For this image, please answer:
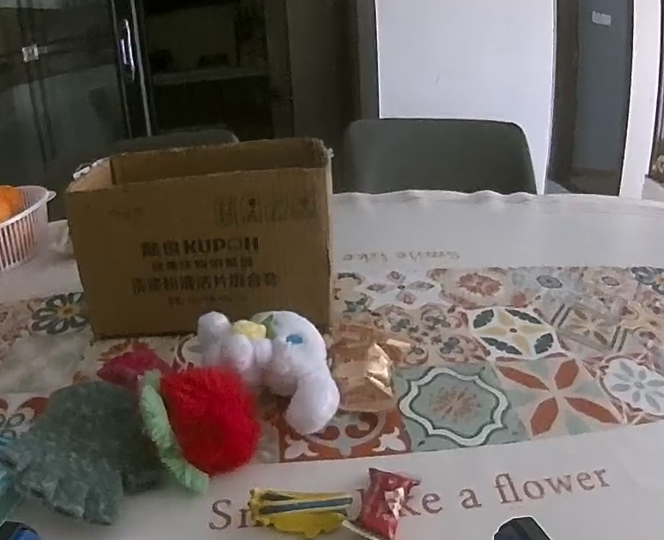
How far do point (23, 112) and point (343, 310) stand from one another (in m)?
1.614

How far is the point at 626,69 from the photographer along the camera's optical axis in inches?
106.93

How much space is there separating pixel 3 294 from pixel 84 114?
1252 mm

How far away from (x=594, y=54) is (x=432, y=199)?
294.3 cm

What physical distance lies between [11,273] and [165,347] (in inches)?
13.46

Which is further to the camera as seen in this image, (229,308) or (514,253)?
(514,253)

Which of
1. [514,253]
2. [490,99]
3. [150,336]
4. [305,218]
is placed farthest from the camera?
[490,99]

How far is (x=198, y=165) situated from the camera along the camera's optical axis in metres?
0.571

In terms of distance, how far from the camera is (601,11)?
2840 mm

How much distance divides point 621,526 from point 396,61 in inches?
60.26

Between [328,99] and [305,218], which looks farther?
[328,99]

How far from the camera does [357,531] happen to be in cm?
28.2

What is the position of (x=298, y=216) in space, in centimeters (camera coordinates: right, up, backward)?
(-2.8, 4.5, -45.3)

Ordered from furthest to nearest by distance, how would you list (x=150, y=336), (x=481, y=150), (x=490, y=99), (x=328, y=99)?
(x=328, y=99)
(x=490, y=99)
(x=481, y=150)
(x=150, y=336)

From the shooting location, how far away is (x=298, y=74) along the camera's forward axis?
180.5 cm

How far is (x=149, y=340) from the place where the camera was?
19.46 inches

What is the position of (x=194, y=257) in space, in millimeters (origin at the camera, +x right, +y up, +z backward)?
(-119, 12, -463)

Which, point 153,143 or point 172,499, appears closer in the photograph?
point 172,499

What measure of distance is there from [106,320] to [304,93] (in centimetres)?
151.0

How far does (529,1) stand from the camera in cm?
154.5

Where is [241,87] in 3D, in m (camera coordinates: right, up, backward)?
(-0.296, 0.645, -1.811)

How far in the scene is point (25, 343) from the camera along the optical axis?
0.495 metres

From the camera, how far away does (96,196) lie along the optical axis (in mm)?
432
